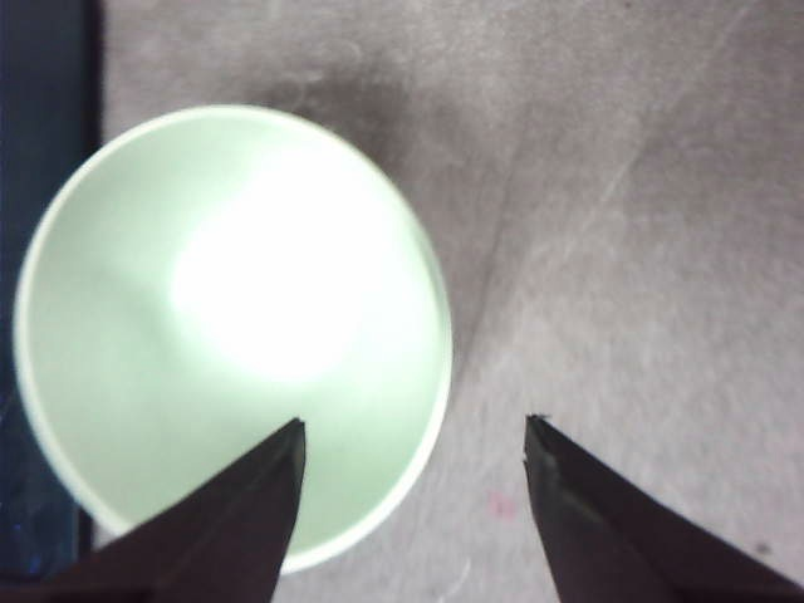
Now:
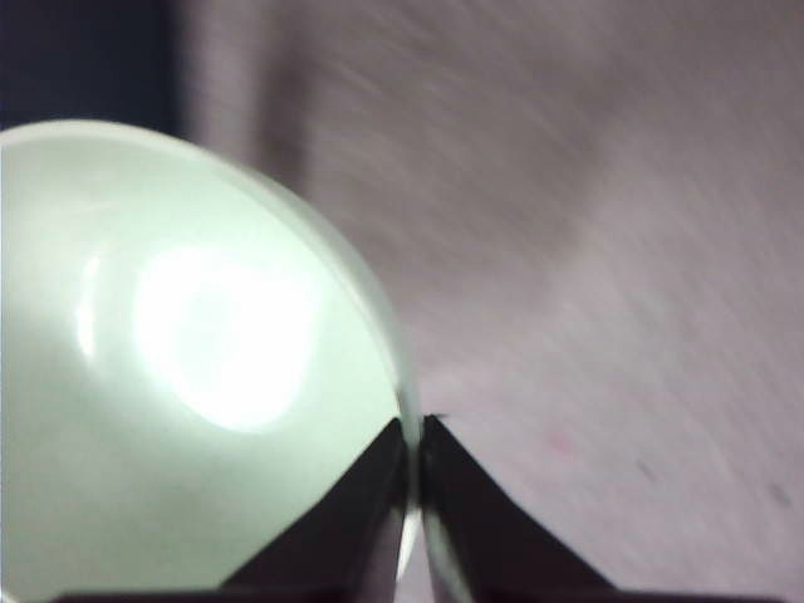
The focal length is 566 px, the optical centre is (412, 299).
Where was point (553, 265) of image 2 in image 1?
[468, 296]
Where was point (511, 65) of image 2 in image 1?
[398, 93]
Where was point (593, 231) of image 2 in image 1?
[505, 255]
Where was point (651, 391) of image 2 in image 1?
[595, 430]
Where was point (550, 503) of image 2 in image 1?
[502, 577]
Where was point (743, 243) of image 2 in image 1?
[667, 252]
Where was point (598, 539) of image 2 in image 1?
out of view
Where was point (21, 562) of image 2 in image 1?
out of view
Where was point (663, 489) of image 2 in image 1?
hidden
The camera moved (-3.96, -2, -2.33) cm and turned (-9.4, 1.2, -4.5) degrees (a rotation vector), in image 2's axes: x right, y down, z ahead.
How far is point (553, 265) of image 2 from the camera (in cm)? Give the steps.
In image 1: (468, 296)
Lens distortion: small
With the camera's turn undone = (468, 296) rotated by (9.4, -1.2, 4.5) degrees = (460, 206)
Parallax in x = 460 - 553 = -93 px
Pixels from centre = 460 - 412 = 48 px
Depth = (focal length · move right - pixels from centre · move ahead) / parallax = (566 · (-3.96) - 48 · (-2.33)) / (-93) = (-2241.36 - (-111.84)) / (-93) = -2129.52 / (-93) = 22.9 cm
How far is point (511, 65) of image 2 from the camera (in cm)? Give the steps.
In image 1: (398, 93)
Lens distortion: small
With the camera's turn undone = (398, 93) rotated by (9.4, -1.2, 4.5) degrees = (406, -21)
Parallax in x = 406 - 511 = -105 px
Pixels from centre = 406 - 412 = -6 px
Depth = (focal length · move right - pixels from centre · move ahead) / parallax = (566 · (-3.96) - (-6) · (-2.33)) / (-105) = (-2241.36 - 13.98) / (-105) = -2255.34 / (-105) = 21.5 cm
